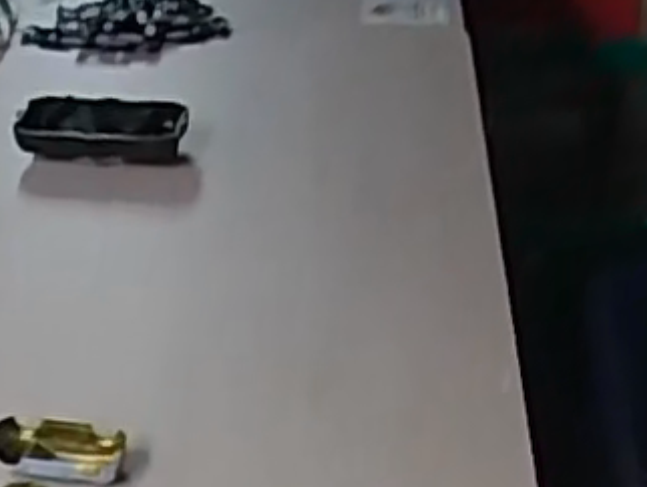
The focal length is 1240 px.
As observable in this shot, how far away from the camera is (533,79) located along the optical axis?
130.6 cm

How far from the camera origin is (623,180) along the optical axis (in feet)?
4.660

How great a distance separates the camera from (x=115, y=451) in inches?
22.46

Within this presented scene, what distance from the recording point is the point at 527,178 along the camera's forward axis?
136.6cm

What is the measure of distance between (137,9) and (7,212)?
19.5 centimetres

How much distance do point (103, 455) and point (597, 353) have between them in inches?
29.89

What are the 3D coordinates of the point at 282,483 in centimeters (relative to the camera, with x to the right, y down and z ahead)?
(-2.0, 11.6, 59.3)

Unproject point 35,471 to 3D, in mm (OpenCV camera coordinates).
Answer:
(-133, 105, 561)

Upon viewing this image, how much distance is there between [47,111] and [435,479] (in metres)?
0.352

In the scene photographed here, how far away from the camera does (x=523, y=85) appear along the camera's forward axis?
1.303 metres

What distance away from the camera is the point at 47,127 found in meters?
0.767

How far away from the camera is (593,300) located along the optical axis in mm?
1204

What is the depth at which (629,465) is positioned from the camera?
1266 mm

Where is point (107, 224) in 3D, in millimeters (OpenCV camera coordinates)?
(-133, -12, 759)

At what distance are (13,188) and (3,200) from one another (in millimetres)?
11

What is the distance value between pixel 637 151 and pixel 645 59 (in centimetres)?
11.5

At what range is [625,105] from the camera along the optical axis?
1.361 m
